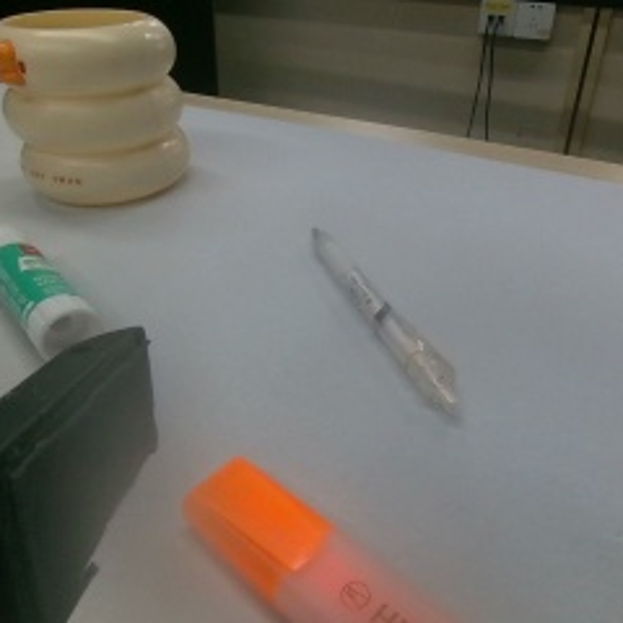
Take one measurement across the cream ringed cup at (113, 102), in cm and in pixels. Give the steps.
Real span ≈ 9.7 cm
Opposite edges: (5, 117), (180, 93)
Apparent span = √((180 − 5)² + (117 − 93)²) = 177 px
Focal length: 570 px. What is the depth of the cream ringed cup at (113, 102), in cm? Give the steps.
Distance = focal length × real span / apparent span = 570 × 9.7 / 177 = 31.2 cm
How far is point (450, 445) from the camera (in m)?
0.192
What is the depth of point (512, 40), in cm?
137.4
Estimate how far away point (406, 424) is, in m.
0.200
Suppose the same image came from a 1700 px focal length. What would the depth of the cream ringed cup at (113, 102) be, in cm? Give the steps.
Distance = focal length × real span / apparent span = 1700 × 9.7 / 177 = 93.2 cm
